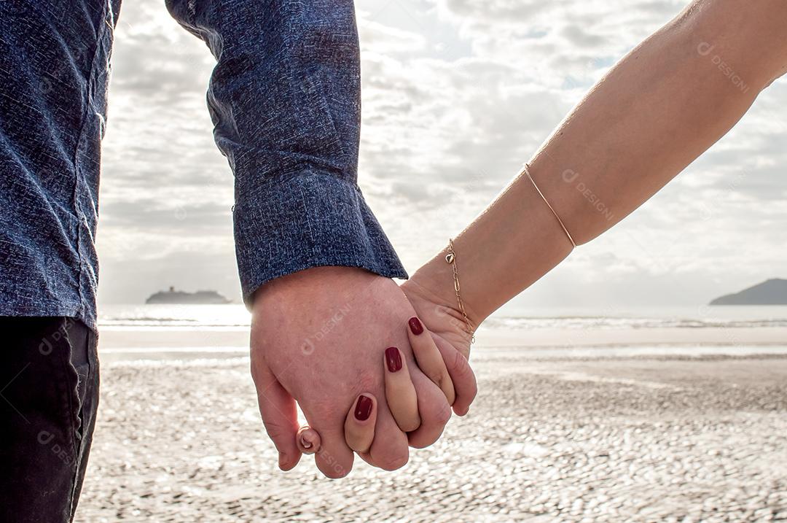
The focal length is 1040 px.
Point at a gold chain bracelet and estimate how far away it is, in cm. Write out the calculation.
Pixel: (457, 288)
Edge pixels: (448, 238), (471, 343)
Size in pixels = sqrt((471 - 448)^2 + (343 - 238)^2) = 107 px
Actual size ≈ 5.8 cm
Distance from the camera = focal length * actual size / size in pixels = 1040 * 5.8 / 107 = 56.4 cm
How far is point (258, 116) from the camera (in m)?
0.421
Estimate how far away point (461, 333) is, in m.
0.565
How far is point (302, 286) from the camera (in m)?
0.418
